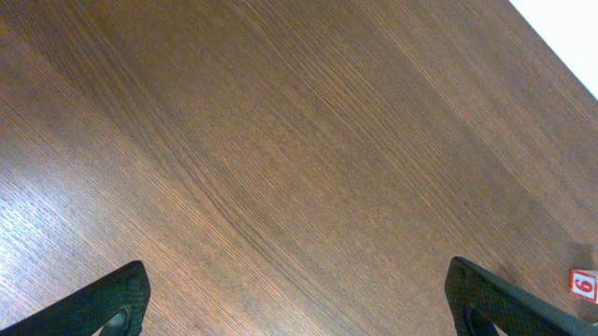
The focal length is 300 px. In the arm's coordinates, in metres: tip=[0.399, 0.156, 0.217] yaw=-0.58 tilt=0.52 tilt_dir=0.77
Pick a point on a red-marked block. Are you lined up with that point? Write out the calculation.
Red-marked block: pixel (582, 281)
Spot straight below the gripper: (271, 211)
Offset right in the picture ~ 0.359 m
Offset up in the picture ~ -0.079 m
Picture right, in the arm's axes = (cos(yaw), sin(yaw)) = (cos(-0.58), sin(-0.58)) = (0.836, -0.548)
Picture up, in the arm's axes = (-sin(yaw), cos(yaw)) = (0.548, 0.836)
Move = offset right * picture right + offset up * picture up = 0.359 * (0.836, -0.548) + (-0.079) * (0.548, 0.836) = (0.257, -0.263) m
Goal = tip + move = (0.399, 0.156) + (0.257, -0.263) = (0.656, -0.107) m
Length of the move = sqrt(0.257**2 + (-0.263)**2) = 0.368 m
Lined up (within 0.02 m)? 0.368 >= 0.02, so no
